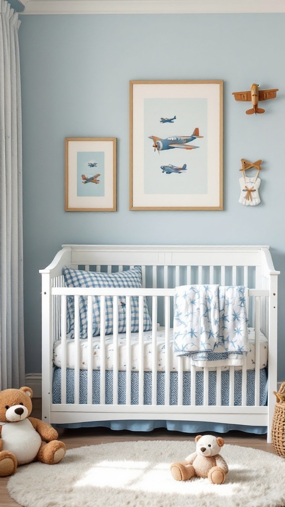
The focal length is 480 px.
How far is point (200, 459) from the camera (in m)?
1.773
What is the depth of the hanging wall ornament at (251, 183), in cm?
280.3
